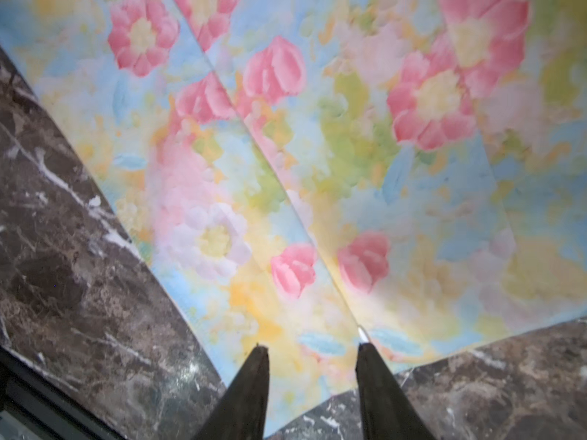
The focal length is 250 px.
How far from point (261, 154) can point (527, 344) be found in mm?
184

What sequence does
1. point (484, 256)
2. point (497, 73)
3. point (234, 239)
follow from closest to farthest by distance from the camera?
point (497, 73) → point (484, 256) → point (234, 239)

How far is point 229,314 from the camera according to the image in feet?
0.564

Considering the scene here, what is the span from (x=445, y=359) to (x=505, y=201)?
94 mm

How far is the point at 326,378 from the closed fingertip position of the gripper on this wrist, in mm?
81

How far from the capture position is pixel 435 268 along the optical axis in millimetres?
128

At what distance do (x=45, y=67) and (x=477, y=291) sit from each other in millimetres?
297

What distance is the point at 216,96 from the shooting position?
0.147 meters

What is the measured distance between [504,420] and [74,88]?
1.105 feet

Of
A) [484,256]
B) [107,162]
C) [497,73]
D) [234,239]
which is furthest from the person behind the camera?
[107,162]

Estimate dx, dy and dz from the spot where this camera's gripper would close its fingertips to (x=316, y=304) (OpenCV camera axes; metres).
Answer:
(0.007, -0.001, 0.058)

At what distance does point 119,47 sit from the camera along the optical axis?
0.166 metres

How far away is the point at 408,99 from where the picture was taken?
0.115 meters

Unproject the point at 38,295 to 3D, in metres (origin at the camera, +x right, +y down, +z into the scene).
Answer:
(-0.225, 0.062, 0.239)

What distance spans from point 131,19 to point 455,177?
209 millimetres

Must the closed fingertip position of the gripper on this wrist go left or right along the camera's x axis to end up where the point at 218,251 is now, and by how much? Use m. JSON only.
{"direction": "left", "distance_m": 0.055}

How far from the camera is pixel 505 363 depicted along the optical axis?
134 millimetres

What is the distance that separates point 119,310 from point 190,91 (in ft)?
0.570

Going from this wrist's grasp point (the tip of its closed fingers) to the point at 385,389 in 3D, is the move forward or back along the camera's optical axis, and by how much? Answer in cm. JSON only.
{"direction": "back", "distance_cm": 2.6}

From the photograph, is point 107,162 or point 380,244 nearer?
point 380,244

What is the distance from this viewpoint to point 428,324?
13.1cm

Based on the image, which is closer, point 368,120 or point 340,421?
point 368,120

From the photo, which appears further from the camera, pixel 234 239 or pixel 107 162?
pixel 107 162

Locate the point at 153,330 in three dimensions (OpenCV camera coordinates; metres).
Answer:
(-0.110, 0.082, 0.207)

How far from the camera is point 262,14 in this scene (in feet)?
0.421

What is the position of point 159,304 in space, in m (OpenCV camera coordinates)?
(-0.103, 0.061, 0.201)

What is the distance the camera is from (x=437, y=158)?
0.119 meters
